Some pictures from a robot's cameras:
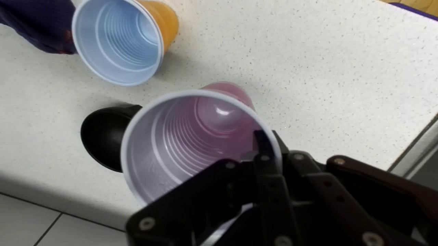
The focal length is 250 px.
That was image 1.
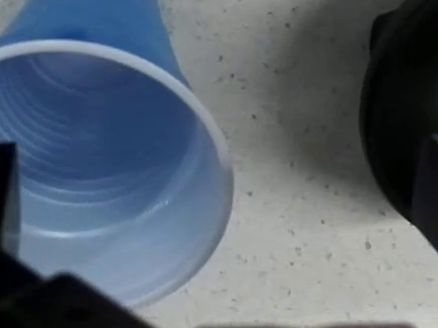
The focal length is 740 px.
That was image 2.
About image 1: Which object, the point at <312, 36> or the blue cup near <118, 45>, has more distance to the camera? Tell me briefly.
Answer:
My answer is the point at <312, 36>.
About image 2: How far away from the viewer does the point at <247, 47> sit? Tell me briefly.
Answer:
It's 31.6 centimetres away.
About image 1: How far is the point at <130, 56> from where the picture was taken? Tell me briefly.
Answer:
Approximately 30.4 centimetres.
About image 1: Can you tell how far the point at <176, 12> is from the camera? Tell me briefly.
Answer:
That's 35.6 centimetres.
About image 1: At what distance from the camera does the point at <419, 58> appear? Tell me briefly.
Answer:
About 34.0 centimetres from the camera.
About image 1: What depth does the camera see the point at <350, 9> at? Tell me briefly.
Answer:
About 32.4 centimetres from the camera.
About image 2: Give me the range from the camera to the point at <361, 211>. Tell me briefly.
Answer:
Depth: 36.2 centimetres.
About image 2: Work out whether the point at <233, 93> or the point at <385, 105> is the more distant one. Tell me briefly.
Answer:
The point at <233, 93>, I'd say.
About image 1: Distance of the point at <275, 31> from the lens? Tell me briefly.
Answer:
It's about 35.0 centimetres away.
